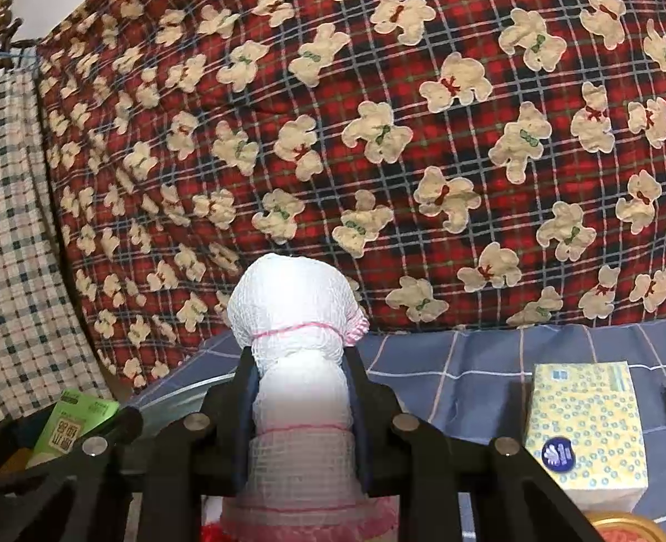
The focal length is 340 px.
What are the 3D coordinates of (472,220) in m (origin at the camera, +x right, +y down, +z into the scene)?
(0.154, -0.054, 0.350)

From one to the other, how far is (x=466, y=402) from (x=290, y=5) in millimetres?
496

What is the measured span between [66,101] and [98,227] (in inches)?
12.32

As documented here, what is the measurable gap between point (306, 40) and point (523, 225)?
32.4 cm

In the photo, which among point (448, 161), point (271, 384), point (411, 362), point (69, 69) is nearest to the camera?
point (271, 384)

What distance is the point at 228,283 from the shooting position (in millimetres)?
550

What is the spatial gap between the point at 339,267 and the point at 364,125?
17.6 cm

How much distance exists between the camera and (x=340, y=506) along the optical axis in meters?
0.068

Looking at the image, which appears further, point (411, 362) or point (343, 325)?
point (411, 362)

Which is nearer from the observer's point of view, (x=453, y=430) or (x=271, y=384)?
(x=271, y=384)

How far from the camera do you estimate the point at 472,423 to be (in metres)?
0.263

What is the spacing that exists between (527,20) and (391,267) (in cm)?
33.2

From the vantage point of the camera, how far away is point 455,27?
0.272 m

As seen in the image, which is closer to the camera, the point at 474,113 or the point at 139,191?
the point at 474,113

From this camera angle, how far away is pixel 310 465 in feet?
0.244

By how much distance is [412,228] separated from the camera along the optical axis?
1.241 feet

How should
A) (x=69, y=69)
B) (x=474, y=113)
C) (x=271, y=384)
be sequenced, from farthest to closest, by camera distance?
(x=69, y=69) > (x=474, y=113) > (x=271, y=384)

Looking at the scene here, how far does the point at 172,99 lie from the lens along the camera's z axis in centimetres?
42.3

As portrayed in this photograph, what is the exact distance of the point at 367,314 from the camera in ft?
1.487

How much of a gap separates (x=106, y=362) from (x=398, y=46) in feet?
2.971

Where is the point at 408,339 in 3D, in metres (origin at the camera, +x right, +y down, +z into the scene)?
(0.099, 0.087, 0.427)

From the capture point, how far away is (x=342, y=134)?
14.21 inches

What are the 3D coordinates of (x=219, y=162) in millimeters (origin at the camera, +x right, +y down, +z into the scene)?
(-155, -150, 435)
